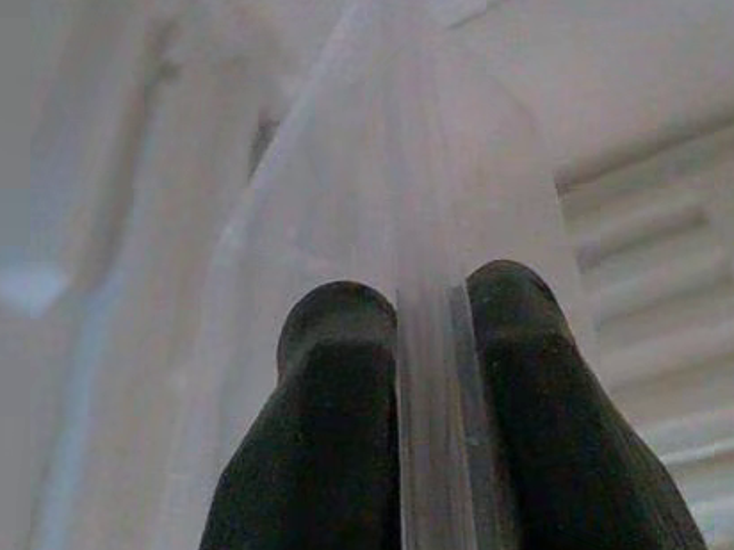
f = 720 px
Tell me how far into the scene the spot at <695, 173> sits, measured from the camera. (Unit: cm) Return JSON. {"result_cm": 30.8}
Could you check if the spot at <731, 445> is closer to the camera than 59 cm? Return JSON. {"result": true}
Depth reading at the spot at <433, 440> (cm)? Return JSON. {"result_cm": 7.1}
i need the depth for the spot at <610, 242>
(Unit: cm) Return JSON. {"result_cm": 31.6}
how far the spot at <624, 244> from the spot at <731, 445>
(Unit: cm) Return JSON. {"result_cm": 9.6}
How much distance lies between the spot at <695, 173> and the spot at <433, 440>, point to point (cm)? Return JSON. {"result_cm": 28.0}
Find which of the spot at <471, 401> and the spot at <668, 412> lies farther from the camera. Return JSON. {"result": "spot at <668, 412>"}
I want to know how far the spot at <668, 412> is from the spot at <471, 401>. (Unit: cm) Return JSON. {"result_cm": 22.8}
